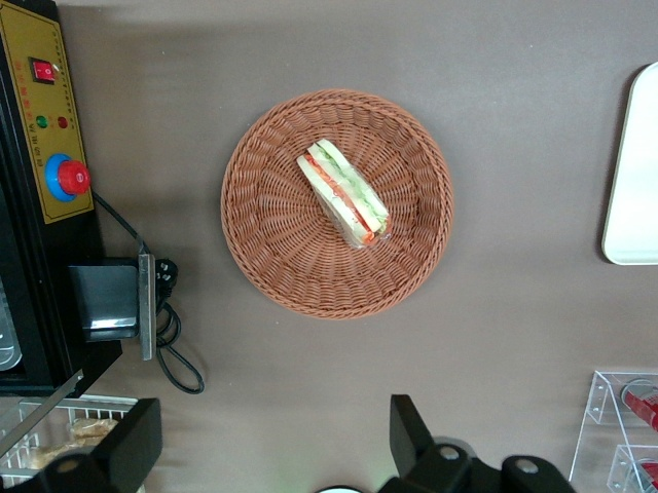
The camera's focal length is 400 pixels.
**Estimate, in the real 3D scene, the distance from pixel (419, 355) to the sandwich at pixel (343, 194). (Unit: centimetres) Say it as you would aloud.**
thirty-one centimetres

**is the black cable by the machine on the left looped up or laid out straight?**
It's looped up.

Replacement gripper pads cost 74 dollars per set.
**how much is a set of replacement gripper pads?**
A set costs 74 dollars.

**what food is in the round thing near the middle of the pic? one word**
Sandwich

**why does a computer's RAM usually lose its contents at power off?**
Standard RAM is volatile, so it needs power to hold its data.

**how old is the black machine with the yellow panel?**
Can't tell its age from the photo.

